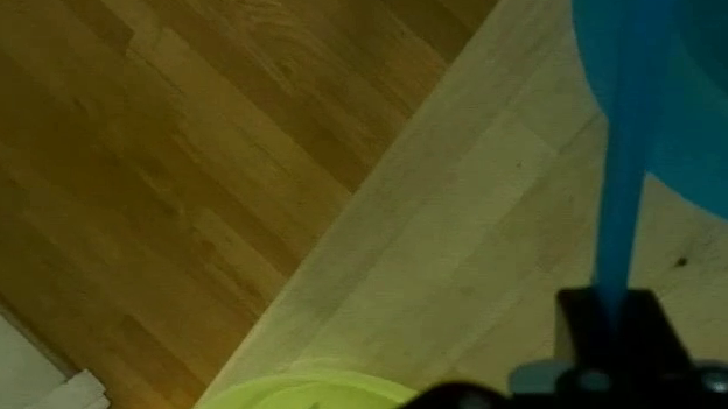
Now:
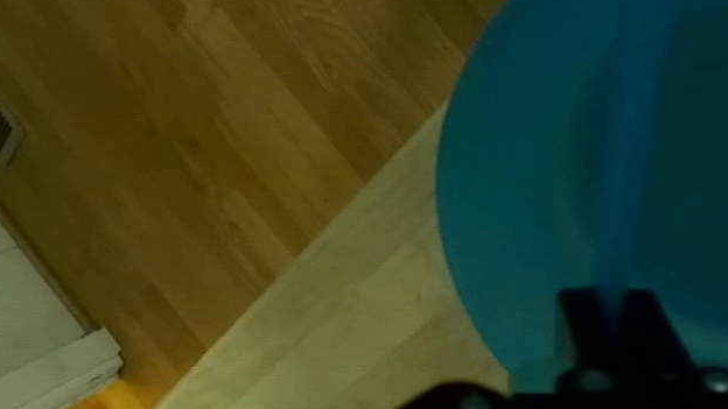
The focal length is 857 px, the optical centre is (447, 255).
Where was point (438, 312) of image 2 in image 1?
[541, 178]
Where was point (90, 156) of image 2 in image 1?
[50, 196]
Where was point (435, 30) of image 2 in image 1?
[390, 18]
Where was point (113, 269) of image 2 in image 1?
[88, 308]
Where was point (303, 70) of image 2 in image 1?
[261, 76]
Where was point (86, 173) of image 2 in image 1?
[48, 213]
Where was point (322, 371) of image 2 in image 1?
[421, 266]
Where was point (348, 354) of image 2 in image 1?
[448, 243]
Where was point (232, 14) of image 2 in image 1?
[181, 30]
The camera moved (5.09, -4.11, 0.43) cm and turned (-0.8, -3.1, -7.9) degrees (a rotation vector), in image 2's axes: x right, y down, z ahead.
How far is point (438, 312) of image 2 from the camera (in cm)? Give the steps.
Same point in image 1: (541, 178)
Lens distortion: small
With the camera's turn undone = (541, 178) rotated by (0.8, 3.1, 7.9) degrees = (599, 182)
Parallax in x = 599 − 438 = 161 px
Pixels from centre = 599 − 447 = 152 px
Depth = (focal length × move right − pixels from centre × move ahead) ÷ parallax = (857 × 5.09 − 152 × 0.43) ÷ 161 = (4362.13 − 65.36) ÷ 161 = 4296.77 ÷ 161 = 26.7 cm
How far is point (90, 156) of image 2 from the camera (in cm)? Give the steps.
Same point in image 1: (50, 196)
Lens distortion: small
With the camera's turn undone = (50, 196) rotated by (0.8, 3.1, 7.9) degrees = (117, 136)
Parallax in x = 117 − 90 = 27 px
Pixels from centre = 117 − 447 = -330 px
Depth = (focal length × move right − pixels from centre × move ahead) ÷ parallax = (857 × 5.09 − (-330) × 0.43) ÷ 27 = (4362.13 − (-141.9)) ÷ 27 = 4504.03 ÷ 27 = 166.8 cm
